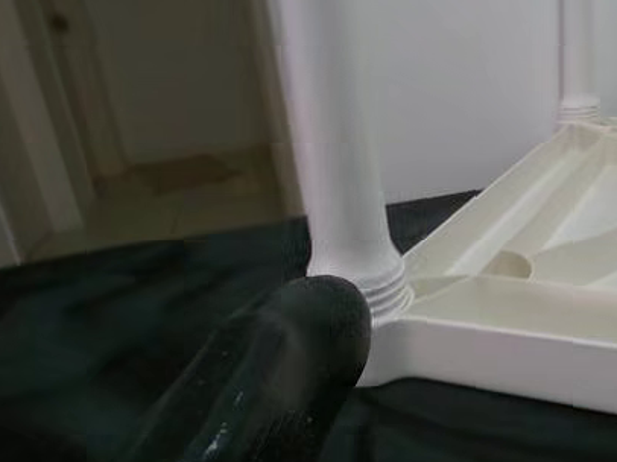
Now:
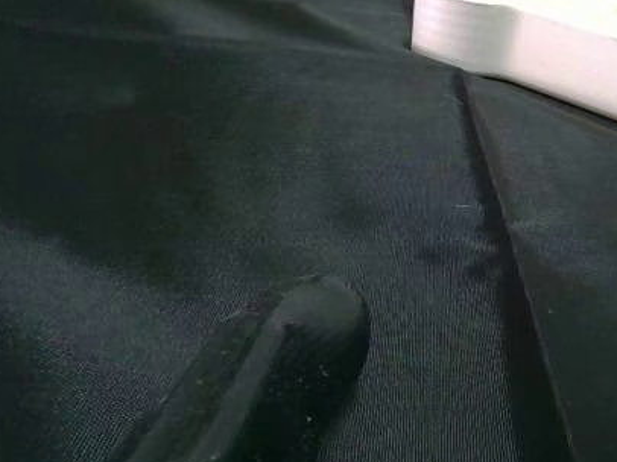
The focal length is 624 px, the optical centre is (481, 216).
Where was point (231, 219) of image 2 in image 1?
out of view
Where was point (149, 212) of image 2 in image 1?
out of view
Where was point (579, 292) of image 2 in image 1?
out of view
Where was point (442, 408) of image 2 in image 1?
out of view
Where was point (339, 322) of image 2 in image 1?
on the gripper
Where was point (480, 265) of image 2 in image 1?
out of view
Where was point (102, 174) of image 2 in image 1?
out of view
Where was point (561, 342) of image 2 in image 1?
out of view
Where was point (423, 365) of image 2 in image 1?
out of view
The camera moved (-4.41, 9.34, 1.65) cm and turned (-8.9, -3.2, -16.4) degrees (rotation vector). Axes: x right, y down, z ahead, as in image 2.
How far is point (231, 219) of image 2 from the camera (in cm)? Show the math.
Same point in image 1: out of view, so can't triangulate
Depth ≈ 16.8 cm
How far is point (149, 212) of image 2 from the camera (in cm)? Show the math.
Same point in image 1: out of view, so can't triangulate
Depth ≈ 16.7 cm
